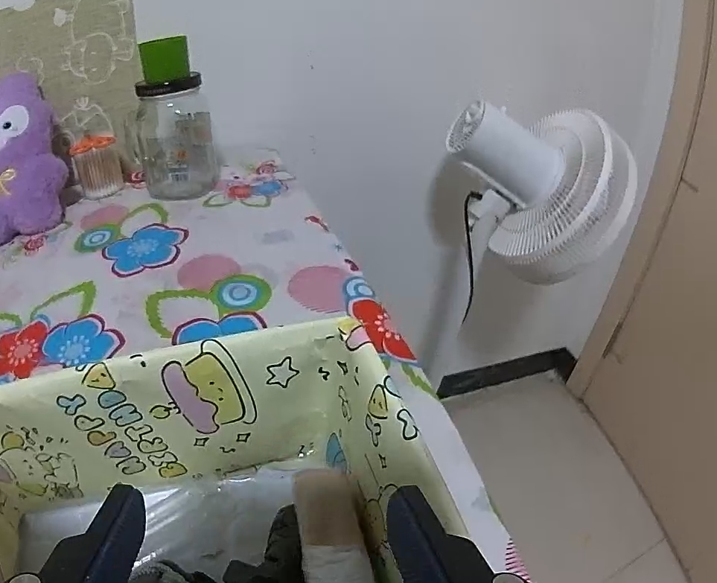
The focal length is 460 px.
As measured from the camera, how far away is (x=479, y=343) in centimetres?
112.9

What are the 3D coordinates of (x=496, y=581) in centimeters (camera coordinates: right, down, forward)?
(2.9, 5.3, 7.2)

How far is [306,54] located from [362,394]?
0.57 m

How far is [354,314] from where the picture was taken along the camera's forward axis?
34.6 centimetres

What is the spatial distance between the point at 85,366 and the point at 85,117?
519 mm

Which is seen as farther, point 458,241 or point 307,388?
point 458,241

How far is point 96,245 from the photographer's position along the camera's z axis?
410mm

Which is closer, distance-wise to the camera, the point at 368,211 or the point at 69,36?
the point at 69,36

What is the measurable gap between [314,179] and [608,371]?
3.232 ft

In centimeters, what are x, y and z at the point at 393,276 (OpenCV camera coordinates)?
(6.8, -2.9, 88.5)

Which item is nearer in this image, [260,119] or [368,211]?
[260,119]

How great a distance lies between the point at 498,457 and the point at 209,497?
1081mm

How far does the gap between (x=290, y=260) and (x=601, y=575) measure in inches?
42.57

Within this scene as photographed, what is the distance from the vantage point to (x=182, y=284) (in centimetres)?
36.2

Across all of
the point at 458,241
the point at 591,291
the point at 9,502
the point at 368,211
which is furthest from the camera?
the point at 591,291

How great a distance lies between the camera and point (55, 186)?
44.2 cm

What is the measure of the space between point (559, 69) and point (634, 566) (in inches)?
45.01

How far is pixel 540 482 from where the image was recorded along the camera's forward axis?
107.2 cm

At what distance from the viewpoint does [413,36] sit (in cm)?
62.5

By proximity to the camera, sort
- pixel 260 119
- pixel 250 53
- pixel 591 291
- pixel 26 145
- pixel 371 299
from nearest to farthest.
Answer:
pixel 371 299 → pixel 26 145 → pixel 250 53 → pixel 260 119 → pixel 591 291

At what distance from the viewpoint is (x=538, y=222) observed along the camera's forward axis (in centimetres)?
61.9

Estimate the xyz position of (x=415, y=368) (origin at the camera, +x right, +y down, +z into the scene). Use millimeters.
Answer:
(40, 51, 310)

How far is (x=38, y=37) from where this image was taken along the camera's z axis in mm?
421
